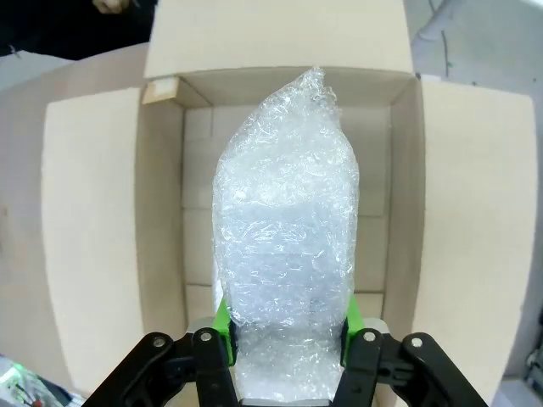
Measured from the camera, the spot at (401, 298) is 27.7 cm away.
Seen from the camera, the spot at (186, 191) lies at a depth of 36.2 cm.
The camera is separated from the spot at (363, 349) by 10.4 cm.
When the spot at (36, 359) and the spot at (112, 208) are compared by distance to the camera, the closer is the spot at (112, 208).
